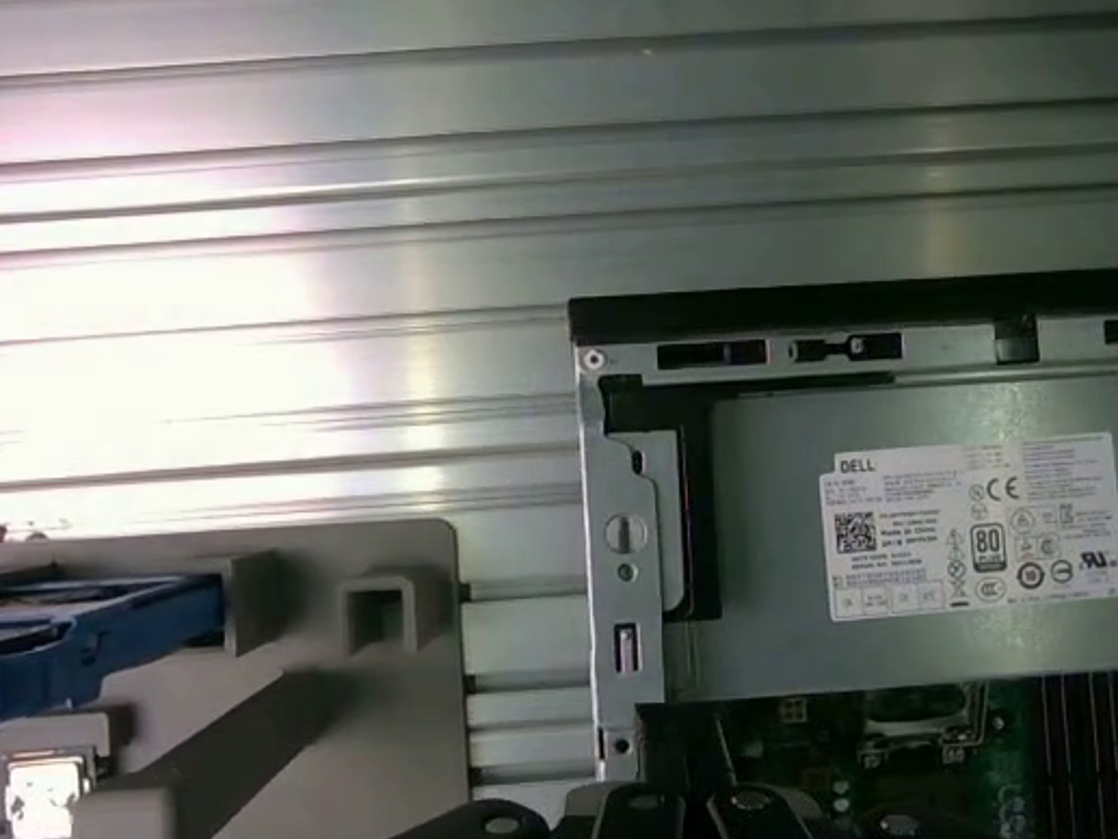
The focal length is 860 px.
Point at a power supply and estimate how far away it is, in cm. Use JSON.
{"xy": [939, 539], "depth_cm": 21.7}
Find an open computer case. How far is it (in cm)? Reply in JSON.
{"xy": [615, 539], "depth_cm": 20.2}
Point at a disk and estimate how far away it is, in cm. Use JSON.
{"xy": [52, 636], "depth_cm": 23.5}
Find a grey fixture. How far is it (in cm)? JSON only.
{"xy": [334, 755], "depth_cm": 36.2}
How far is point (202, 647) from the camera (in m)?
0.324
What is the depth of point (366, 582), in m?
0.326
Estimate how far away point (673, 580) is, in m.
0.203
